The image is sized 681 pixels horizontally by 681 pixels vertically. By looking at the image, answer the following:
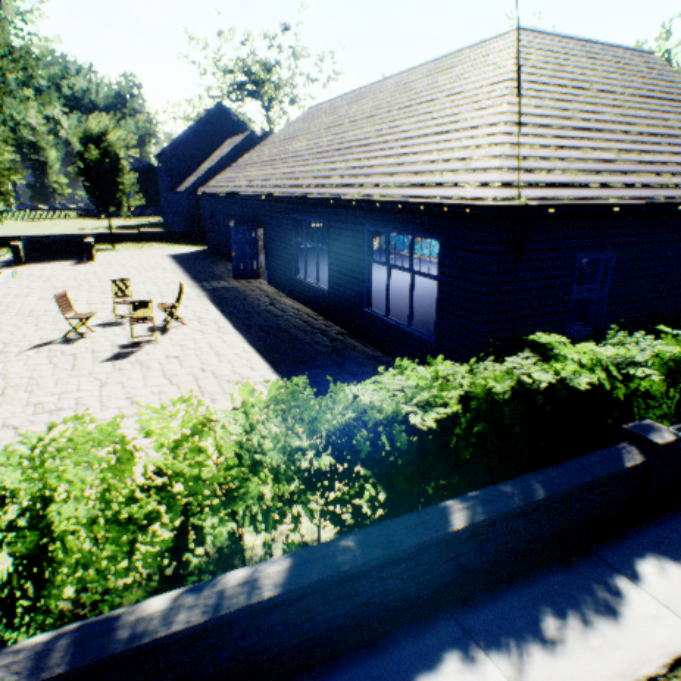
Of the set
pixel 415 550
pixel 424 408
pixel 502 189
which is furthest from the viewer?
pixel 502 189

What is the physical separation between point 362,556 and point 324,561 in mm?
324

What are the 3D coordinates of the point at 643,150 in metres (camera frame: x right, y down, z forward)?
(6.34, -3.99, 9.78)

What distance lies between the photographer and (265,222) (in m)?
17.9

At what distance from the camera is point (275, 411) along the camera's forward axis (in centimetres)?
435

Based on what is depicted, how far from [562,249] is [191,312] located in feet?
34.6

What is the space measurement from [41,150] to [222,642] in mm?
93932

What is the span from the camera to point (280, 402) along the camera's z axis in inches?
173

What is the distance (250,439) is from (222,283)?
1584 centimetres

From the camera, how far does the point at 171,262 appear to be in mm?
24020

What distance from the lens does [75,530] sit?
168 inches

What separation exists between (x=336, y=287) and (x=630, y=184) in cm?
705

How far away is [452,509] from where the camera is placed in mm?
4403

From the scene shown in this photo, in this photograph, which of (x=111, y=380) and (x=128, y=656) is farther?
(x=111, y=380)

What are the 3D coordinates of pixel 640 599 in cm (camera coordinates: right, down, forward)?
(274, 236, 440)

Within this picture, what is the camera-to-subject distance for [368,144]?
1311cm

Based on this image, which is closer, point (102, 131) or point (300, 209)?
point (300, 209)

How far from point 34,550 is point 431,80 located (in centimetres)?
1490

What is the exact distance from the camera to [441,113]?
11.1 meters

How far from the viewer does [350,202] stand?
11076 millimetres

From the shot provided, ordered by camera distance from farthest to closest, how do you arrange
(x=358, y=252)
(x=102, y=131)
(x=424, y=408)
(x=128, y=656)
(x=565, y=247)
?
(x=102, y=131)
(x=358, y=252)
(x=565, y=247)
(x=424, y=408)
(x=128, y=656)

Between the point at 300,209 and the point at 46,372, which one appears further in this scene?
the point at 300,209

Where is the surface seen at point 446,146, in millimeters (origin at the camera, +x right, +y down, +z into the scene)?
(2171, -3995, 9545)
